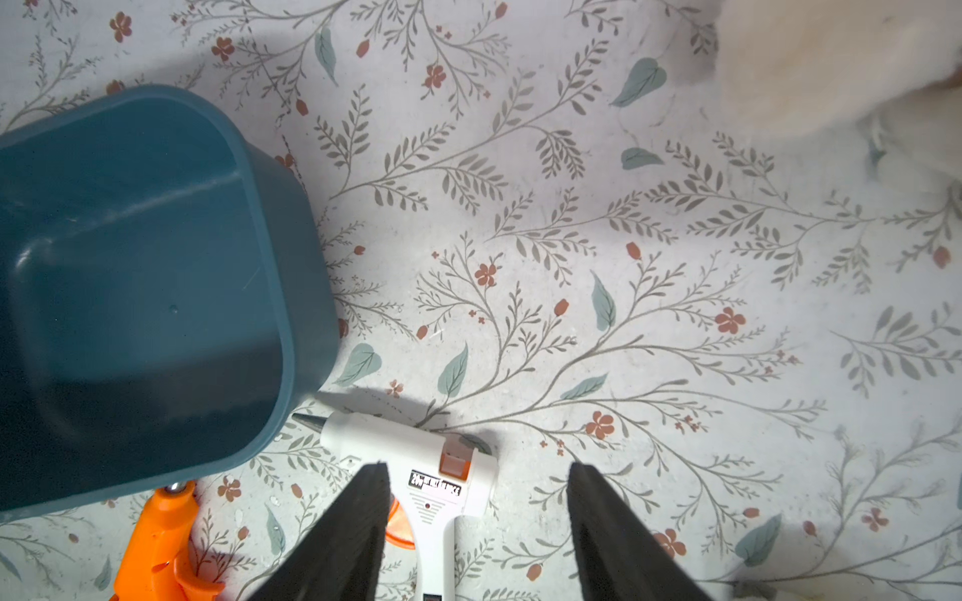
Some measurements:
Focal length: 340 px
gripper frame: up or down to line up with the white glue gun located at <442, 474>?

down

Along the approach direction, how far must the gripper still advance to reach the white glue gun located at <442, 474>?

6.3 cm

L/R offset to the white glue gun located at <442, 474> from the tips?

left by 2.0 cm

